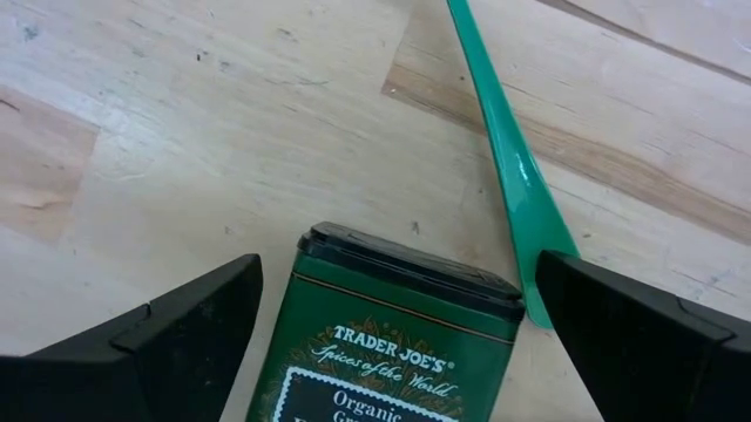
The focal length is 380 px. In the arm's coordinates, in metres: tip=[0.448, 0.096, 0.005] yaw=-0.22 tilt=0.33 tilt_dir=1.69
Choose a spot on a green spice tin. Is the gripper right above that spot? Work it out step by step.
Green spice tin: pixel (393, 345)
Going straight down, the gripper lands at: (410, 274)
Offset right in the image: about -0.003 m
Offset up in the image: about -0.012 m
Image right, in the arm's axes = (cos(yaw), sin(yaw)) = (cos(-0.22), sin(-0.22)) = (0.976, -0.218)
Image up, in the arm's axes = (-sin(yaw), cos(yaw)) = (0.218, 0.976)
Move = offset right * image right + offset up * image up = -0.003 * (0.976, -0.218) + (-0.012) * (0.218, 0.976) = (-0.006, -0.011) m
Goal = tip + move = (0.448, 0.096) + (-0.006, -0.011) = (0.442, 0.085) m
Length of the move = sqrt((-0.006)^2 + (-0.011)^2) = 0.013 m
Lined up (within 0.02 m)? 0.013 < 0.02, so yes
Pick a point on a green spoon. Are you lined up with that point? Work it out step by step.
Green spoon: pixel (514, 176)
Going straight down, the gripper lands at: (410, 274)
Offset right in the image: about 0.032 m
Offset up in the image: about 0.029 m
Image right, in the arm's axes = (cos(yaw), sin(yaw)) = (cos(-0.22), sin(-0.22)) = (0.976, -0.218)
Image up, in the arm's axes = (-sin(yaw), cos(yaw)) = (0.218, 0.976)
Move = offset right * image right + offset up * image up = 0.032 * (0.976, -0.218) + 0.029 * (0.218, 0.976) = (0.038, 0.021) m
Goal = tip + move = (0.448, 0.096) + (0.038, 0.021) = (0.486, 0.117) m
Length of the move = sqrt(0.038^2 + 0.021^2) = 0.043 m
Lined up (within 0.02 m)? 0.043 >= 0.02, so no
